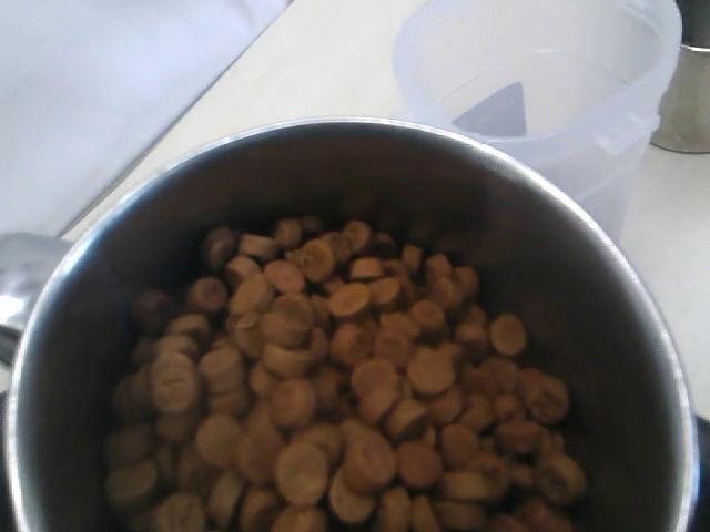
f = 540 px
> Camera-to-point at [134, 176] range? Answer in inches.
~18.3 inches
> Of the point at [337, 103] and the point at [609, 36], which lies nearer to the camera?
The point at [609, 36]
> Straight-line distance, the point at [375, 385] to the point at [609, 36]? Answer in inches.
~6.3 inches
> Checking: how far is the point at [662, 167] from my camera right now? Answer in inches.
~12.3 inches
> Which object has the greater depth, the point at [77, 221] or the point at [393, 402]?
The point at [77, 221]
